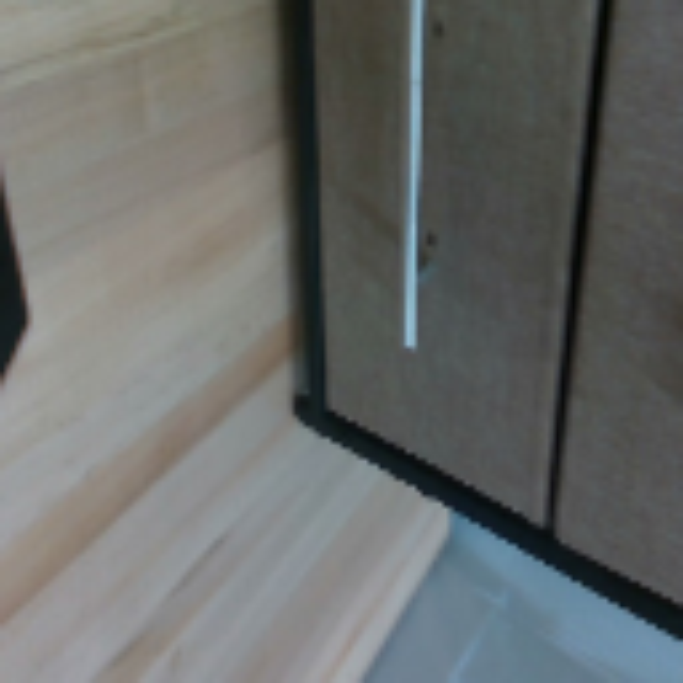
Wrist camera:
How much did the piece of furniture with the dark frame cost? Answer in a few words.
Can't tell from the photo.

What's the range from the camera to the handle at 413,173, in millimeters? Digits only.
448

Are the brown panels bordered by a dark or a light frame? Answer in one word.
Dark

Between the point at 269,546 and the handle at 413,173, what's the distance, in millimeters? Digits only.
297

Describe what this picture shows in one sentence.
A blurry, tilted close-up shows pale wooden surfaces beside grey-brown panels with black edges and a thin, light-coloured bar, with a bluish-grey surface at the bottom.

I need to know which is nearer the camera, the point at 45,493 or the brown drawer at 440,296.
point at 45,493

